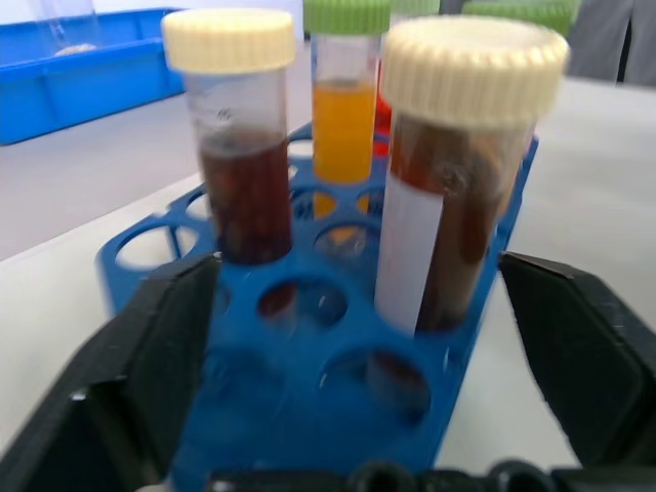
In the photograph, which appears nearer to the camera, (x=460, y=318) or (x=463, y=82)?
(x=463, y=82)

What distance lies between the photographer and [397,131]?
0.09 metres

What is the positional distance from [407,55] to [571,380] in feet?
0.22

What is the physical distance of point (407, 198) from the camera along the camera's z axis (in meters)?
0.09

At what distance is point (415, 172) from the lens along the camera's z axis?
0.09 metres

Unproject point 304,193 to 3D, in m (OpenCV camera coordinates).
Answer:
(-0.010, -0.025, 0.183)

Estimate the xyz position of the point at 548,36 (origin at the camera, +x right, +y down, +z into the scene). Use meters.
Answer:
(0.044, -0.043, 0.080)

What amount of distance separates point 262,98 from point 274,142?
14 mm

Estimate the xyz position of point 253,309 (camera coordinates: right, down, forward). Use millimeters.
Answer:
(-22, 18, 122)

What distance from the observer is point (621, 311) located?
0.225ft

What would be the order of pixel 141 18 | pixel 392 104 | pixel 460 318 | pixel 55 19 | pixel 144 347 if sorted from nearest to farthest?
pixel 144 347 → pixel 392 104 → pixel 460 318 → pixel 55 19 → pixel 141 18

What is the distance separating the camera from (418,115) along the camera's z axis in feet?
0.26

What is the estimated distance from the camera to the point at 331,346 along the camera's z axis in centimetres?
11.1

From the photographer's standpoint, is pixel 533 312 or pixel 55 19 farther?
pixel 55 19

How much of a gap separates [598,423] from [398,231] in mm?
55

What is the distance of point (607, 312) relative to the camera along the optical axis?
0.224 ft

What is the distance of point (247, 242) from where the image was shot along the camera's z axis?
132mm

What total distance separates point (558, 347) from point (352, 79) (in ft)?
0.40

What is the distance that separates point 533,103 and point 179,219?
0.13 m

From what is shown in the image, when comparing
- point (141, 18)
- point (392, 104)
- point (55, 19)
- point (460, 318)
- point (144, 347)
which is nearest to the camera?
point (144, 347)

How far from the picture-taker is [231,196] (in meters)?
0.12

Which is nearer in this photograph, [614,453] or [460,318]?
[614,453]

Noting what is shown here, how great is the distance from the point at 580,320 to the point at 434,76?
5.1 cm
